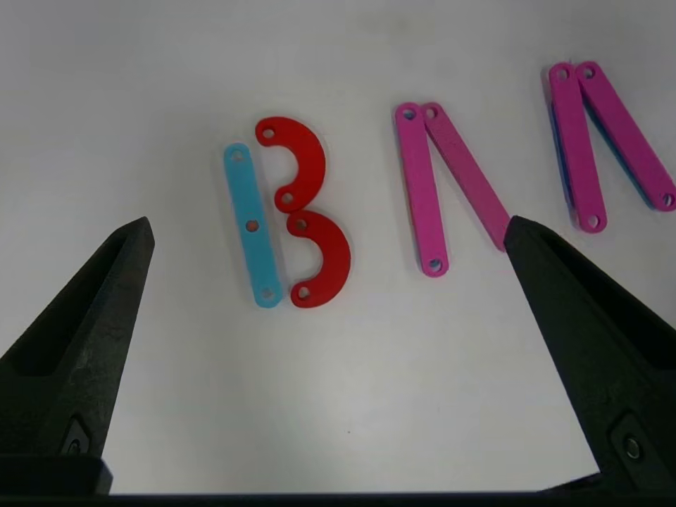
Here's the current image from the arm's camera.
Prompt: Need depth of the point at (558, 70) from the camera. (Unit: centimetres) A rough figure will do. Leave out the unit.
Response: 35

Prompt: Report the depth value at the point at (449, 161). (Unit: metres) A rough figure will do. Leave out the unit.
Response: 0.34

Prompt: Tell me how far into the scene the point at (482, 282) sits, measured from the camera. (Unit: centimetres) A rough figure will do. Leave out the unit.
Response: 35

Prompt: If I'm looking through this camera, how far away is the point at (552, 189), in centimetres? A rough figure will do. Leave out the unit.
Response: 36

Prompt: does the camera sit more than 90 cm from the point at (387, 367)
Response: No

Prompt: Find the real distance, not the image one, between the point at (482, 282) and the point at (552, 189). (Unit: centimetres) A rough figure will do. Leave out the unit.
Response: 9

